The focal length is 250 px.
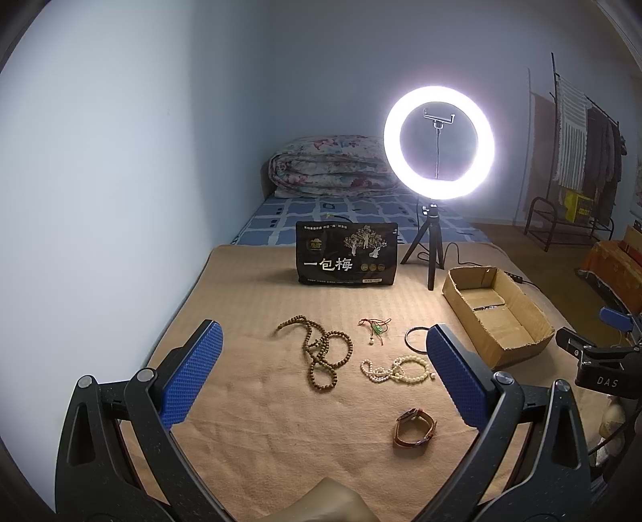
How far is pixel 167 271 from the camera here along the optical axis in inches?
18.61

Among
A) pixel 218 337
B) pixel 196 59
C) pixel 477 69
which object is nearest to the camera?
pixel 218 337

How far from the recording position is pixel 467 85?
4.300 feet

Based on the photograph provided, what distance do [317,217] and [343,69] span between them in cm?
110.9

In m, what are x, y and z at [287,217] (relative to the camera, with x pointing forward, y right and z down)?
(1.060, -0.149, -0.158)

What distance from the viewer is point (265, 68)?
107.6 centimetres

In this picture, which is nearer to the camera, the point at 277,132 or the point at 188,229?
the point at 188,229

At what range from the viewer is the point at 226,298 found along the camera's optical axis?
53.9 centimetres

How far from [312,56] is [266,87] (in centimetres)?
44.0

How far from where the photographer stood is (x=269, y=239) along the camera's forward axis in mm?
861

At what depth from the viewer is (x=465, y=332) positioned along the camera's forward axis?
42.2 cm

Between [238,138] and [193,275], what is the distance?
58.0 centimetres

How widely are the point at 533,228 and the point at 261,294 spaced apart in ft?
8.24

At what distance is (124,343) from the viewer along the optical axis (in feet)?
1.02

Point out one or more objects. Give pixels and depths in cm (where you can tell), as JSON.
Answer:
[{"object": "brown wooden bead string", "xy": [321, 355]}, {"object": "black printed bag", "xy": [346, 259], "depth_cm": 57.3}, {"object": "tripod", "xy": [437, 145], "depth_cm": 47.0}, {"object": "brown leather watch", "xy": [415, 427], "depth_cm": 27.1}, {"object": "black bangle", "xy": [415, 339]}, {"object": "cream bead bracelet", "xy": [395, 369]}]

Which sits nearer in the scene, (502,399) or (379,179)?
(502,399)

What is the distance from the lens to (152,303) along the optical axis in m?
0.41

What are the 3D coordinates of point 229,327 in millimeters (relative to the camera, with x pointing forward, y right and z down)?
(458, -185, 148)
